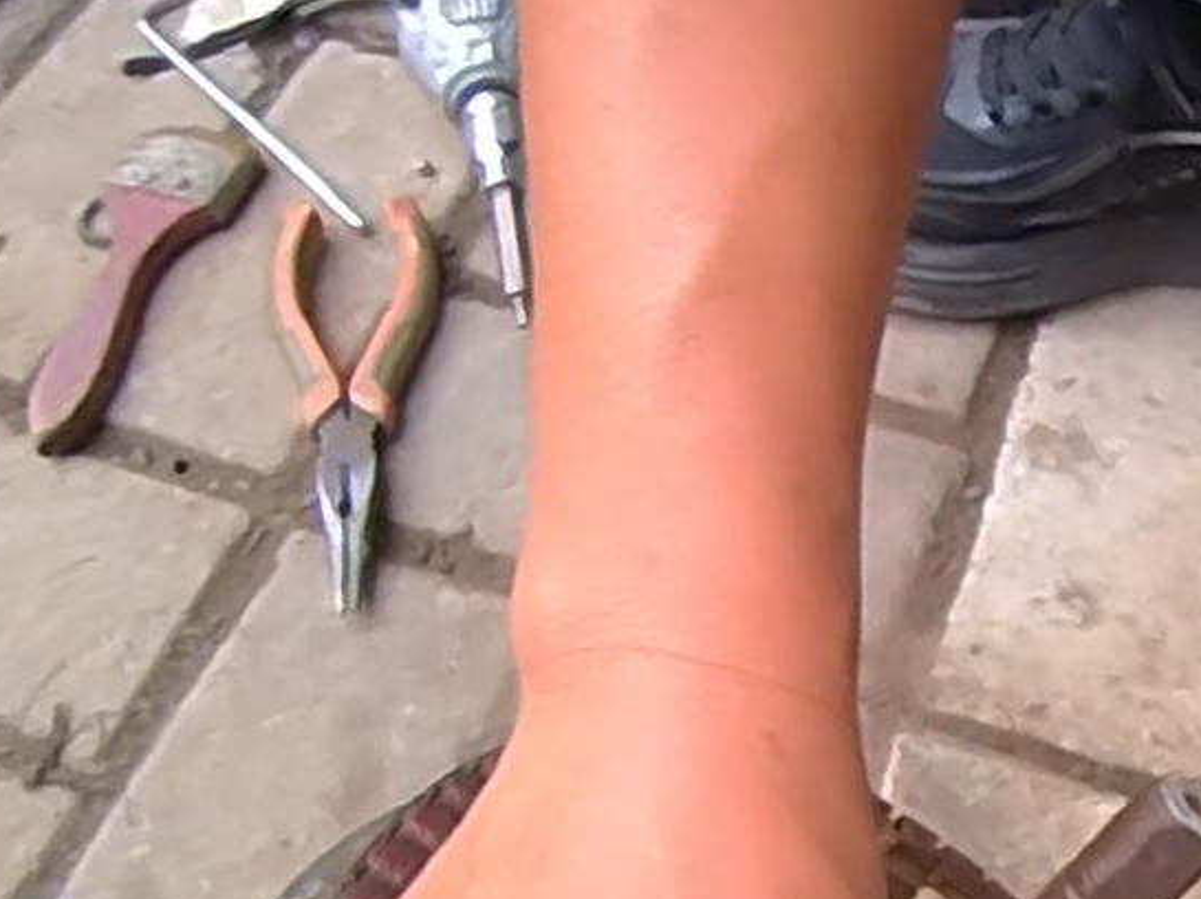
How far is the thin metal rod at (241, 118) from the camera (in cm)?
56.2
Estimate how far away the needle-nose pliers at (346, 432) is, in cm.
48.6
